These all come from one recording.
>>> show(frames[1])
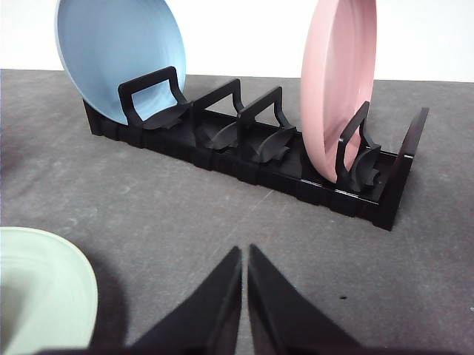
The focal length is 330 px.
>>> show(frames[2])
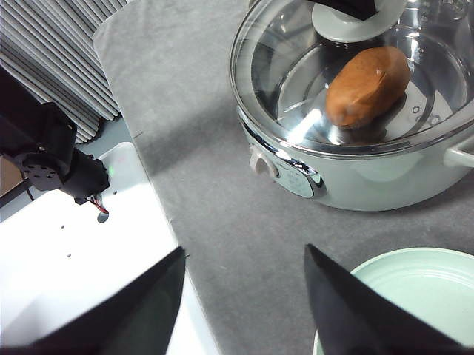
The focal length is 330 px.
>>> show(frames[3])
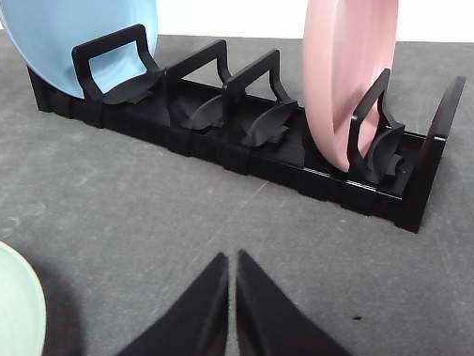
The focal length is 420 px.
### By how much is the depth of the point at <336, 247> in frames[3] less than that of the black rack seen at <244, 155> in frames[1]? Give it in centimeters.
6.8 centimetres.

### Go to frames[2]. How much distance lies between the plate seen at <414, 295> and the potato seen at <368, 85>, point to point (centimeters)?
19.7 centimetres.

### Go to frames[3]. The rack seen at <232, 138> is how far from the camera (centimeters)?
36.7 centimetres.

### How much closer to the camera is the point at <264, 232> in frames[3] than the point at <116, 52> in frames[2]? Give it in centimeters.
32.1 centimetres.

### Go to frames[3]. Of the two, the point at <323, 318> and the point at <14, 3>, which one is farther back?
The point at <14, 3>.

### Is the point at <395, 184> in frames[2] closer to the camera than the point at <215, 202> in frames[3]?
Yep.

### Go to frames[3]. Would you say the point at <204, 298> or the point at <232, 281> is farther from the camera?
The point at <232, 281>.

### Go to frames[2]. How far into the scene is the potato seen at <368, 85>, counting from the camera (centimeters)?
30.5 centimetres.

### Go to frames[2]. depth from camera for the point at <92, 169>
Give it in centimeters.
47.8 centimetres.

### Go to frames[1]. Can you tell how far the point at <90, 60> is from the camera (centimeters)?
41.5 centimetres.

